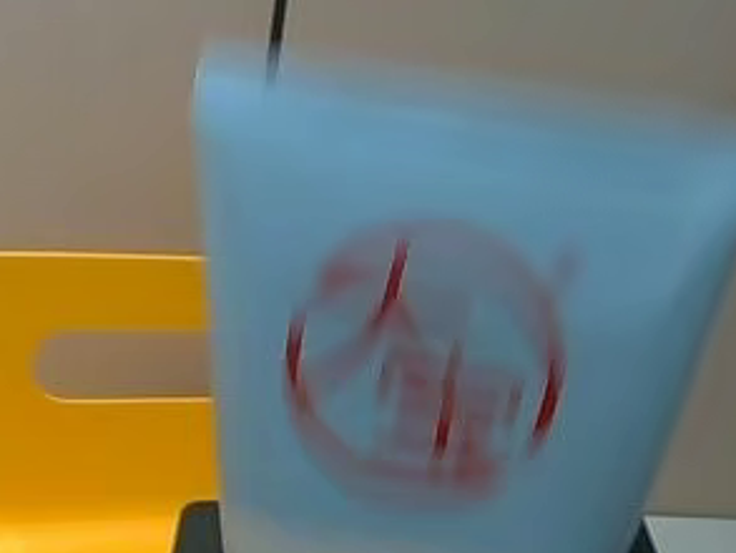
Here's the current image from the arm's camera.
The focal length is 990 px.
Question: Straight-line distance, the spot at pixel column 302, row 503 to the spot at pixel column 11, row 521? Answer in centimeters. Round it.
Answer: Approx. 28 cm

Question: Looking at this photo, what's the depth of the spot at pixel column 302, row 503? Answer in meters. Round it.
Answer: Approx. 0.14 m

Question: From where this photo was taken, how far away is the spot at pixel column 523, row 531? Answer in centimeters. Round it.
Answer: Approx. 13 cm

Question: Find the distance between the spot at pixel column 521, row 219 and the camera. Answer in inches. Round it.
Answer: Approx. 5 in

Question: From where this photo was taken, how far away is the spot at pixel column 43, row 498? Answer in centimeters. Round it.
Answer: Approx. 38 cm

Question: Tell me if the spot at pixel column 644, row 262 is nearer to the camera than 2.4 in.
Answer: No

